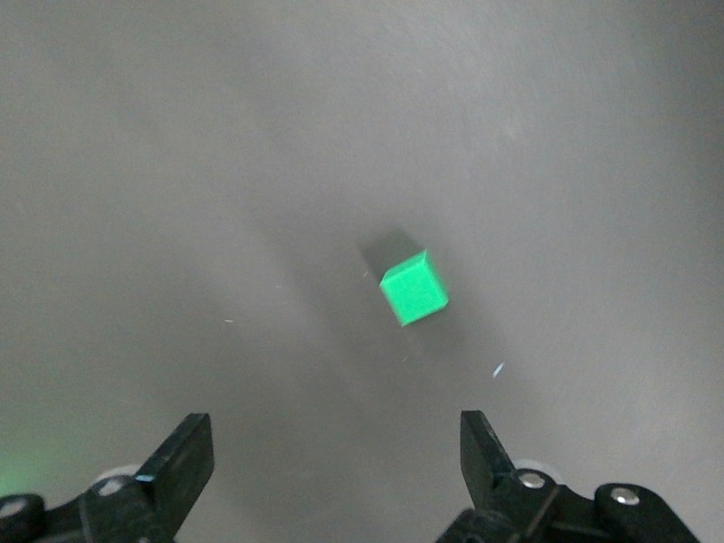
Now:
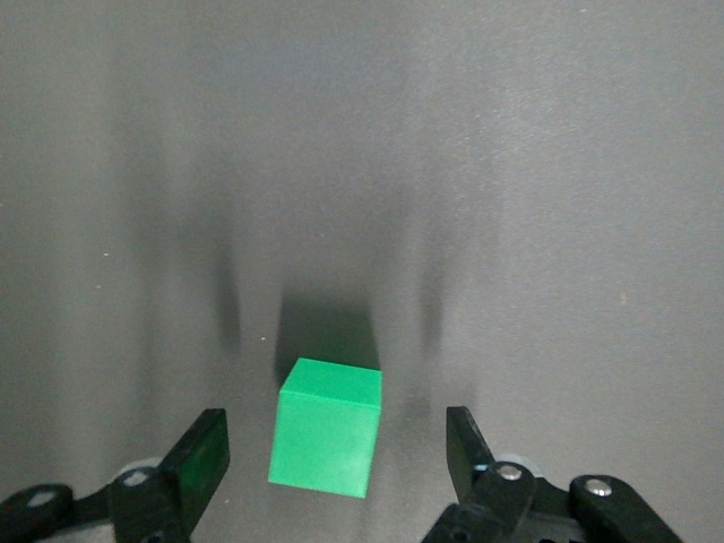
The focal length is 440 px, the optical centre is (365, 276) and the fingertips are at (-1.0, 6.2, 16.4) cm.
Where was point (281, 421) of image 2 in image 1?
[393, 299]
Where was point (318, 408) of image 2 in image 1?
[409, 276]
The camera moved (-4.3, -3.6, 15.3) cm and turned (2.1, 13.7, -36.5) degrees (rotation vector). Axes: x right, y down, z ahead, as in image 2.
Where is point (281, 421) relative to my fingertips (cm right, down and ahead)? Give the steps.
Same point in image 1: (393, 299)
Lens distortion: small
Corrected for the turn = (393, 299) rotated by (-2.1, -13.7, 36.5) degrees = (269, 294)
Disparity in y = 294 − 421 = -127 px
Pixels from centre = 294 − 276 = 18 px
Depth = (focal length × move down − pixels from centre × move ahead) ÷ disparity = (440 × (-3.6) − 18 × 15.3) ÷ (-127) = (-1584 − 275.4) ÷ (-127) = -1859.4 ÷ (-127) = 14.6 cm
Right of the camera = (x − centre x) × depth ÷ focal length = (281 − 365) × 14.6 ÷ 440 = -2.8 cm
Down from the camera = (y − centre y) × depth ÷ focal length = (421 − 276) × 14.6 ÷ 440 = 4.8 cm
From the fingertips = (right, down, depth) − fingertips = (-2.8, 4.8, 14.6) − (-1.0, 6.2, 16.4) = (-1.8, -1.4, -1.8) cm
Between the fingers? maybe
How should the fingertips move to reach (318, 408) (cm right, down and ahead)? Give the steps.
Same point in image 1: (409, 276)
Lens distortion: small
Corrected for the turn = (409, 276) rotated by (-2.1, -13.7, 36.5) degrees = (297, 285)
Disparity in y = 285 − 408 = -123 px
Pixels from centre = 285 − 276 = 9 px
Depth = (focal length × move down − pixels from centre × move ahead) ÷ disparity = (440 × (-3.6) − 9 × 15.3) ÷ (-123) = (-1584 − 137.7) ÷ (-123) = -1721.7 ÷ (-123) = 14.0 cm
Right of the camera = (x − centre x) × depth ÷ focal length = (318 − 365) × 14.0 ÷ 440 = -1.5 cm
Down from the camera = (y − centre y) × depth ÷ focal length = (408 − 276) × 14.0 ÷ 440 = 4.2 cm
From the fingertips = (right, down, depth) − fingertips = (-1.5, 4.2, 14.0) − (-1.0, 6.2, 16.4) = (-0.5, -2.0, -2.4) cm
Between the fingers? no
